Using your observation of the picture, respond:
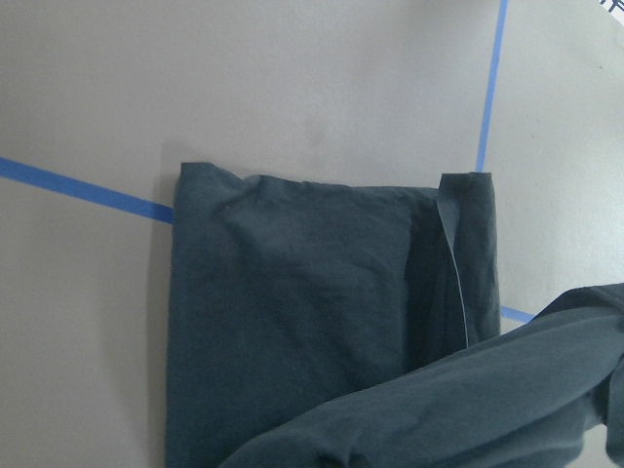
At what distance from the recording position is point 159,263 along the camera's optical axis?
11.07 inches

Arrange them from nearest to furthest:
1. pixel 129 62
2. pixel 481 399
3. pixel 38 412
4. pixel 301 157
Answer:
pixel 481 399
pixel 38 412
pixel 129 62
pixel 301 157

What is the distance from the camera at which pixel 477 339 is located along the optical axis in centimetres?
38.0

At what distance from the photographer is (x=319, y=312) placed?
0.330 m

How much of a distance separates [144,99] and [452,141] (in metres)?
0.265

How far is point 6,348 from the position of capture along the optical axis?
0.240m

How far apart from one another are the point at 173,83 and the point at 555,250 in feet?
1.364

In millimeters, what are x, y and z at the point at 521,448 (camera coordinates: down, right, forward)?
(113, 111, 241)

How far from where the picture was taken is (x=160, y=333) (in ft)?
0.916

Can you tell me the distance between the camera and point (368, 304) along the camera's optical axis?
350mm

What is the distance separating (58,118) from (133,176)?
50 millimetres

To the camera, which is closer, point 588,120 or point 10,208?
point 10,208

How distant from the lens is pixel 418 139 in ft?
1.282

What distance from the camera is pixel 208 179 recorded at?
0.899 ft

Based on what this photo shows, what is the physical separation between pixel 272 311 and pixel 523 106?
34.3cm

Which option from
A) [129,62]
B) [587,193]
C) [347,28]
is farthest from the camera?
[587,193]

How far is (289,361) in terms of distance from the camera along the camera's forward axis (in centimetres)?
31.6

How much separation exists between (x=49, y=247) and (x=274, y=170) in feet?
0.489

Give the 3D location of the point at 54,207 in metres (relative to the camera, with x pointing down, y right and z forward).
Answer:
(-0.016, -0.144, 0.253)

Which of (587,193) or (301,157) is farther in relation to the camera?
(587,193)

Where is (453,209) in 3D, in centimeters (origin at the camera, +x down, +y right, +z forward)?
(-2.2, 11.2, 36.1)

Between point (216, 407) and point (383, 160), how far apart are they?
225mm
